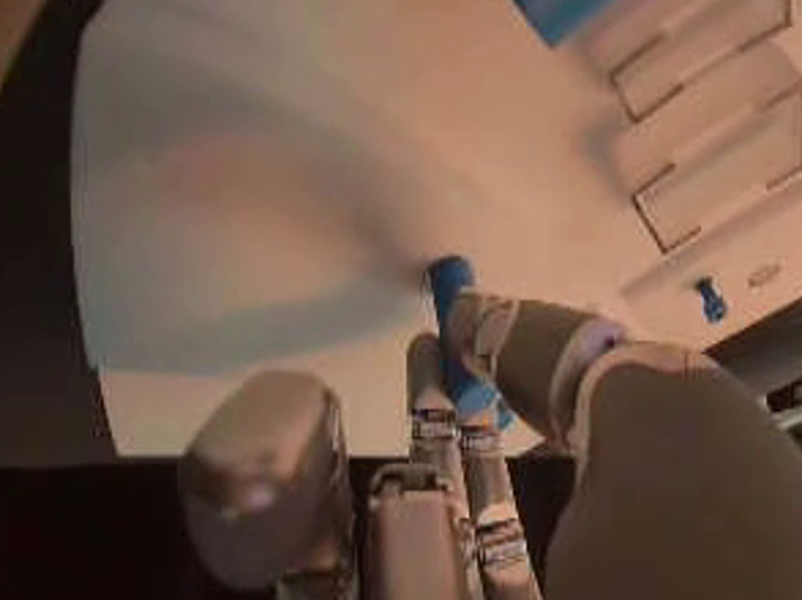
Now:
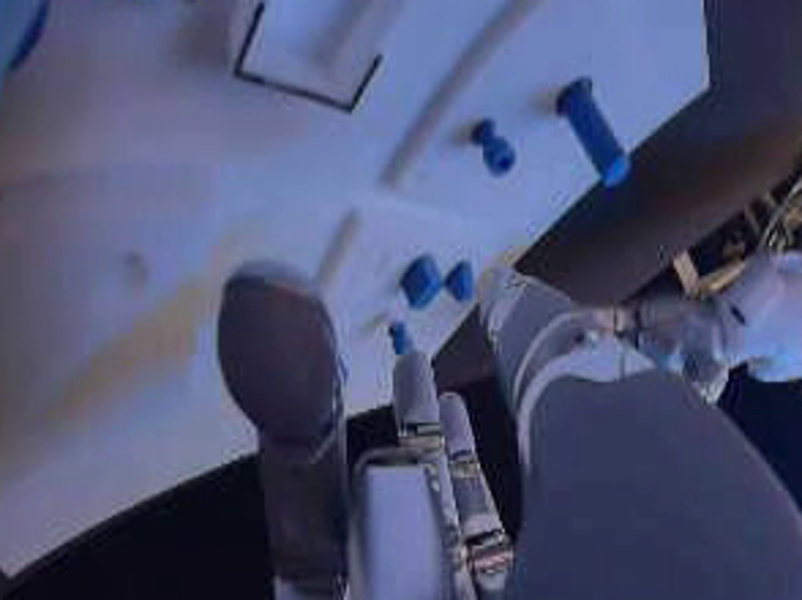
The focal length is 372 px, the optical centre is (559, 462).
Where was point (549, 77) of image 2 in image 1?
[751, 262]
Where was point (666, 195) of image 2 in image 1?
[780, 349]
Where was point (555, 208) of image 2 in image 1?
[706, 348]
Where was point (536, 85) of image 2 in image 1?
[741, 265]
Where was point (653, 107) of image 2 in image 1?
[799, 288]
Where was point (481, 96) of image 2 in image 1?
[709, 265]
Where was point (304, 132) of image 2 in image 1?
[597, 245]
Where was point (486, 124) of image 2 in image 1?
[703, 283]
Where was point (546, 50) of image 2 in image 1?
[758, 245]
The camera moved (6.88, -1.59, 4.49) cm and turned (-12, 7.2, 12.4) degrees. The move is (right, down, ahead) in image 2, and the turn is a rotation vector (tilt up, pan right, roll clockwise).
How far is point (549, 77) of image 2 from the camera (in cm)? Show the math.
Same point in image 1: (751, 262)
Lens distortion: too large to triangulate
Depth by eye: about 13.4 cm
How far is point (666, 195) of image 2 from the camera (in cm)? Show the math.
Same point in image 1: (780, 349)
Lens distortion: too large to triangulate
Depth by eye: about 35.6 cm
